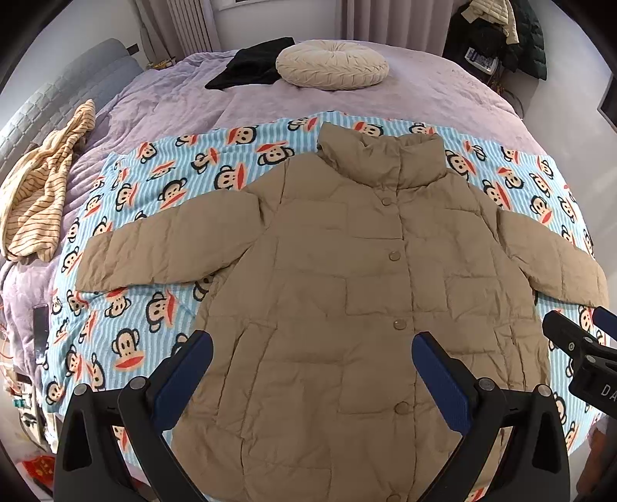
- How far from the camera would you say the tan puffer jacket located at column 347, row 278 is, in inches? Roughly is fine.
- It's 12 in away.
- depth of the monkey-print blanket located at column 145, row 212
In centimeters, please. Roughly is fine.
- 43 cm.
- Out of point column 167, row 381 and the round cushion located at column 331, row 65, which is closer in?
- Point column 167, row 381 is closer.
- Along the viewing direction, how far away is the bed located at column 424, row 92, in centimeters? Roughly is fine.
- Roughly 56 cm from the viewpoint.
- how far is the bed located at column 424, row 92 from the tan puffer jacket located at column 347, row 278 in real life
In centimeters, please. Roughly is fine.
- Best guess: 71 cm.
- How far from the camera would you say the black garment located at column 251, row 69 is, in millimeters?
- It's about 642 mm away.
